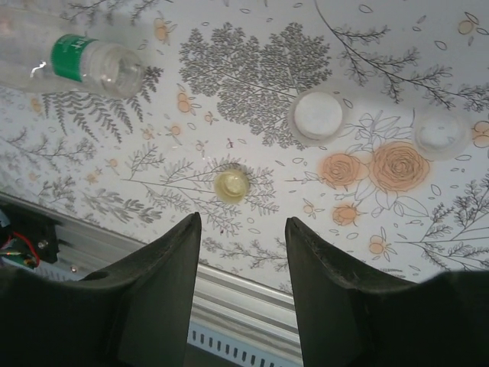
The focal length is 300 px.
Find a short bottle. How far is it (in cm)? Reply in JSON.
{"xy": [44, 57], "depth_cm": 22.7}
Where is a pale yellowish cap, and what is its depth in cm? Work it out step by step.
Pixel: (231, 183)
Edges: (220, 174), (243, 197)
Apparent size = √((243 − 220)² + (197 − 174)²) = 33 px
Actual size ≈ 2.9 cm
Distance from the camera = focal length × actual size ÷ apparent size = 300 × 2.9 ÷ 33 = 26.4 cm
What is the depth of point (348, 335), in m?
0.061
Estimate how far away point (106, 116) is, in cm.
29.4
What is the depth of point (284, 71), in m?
0.222
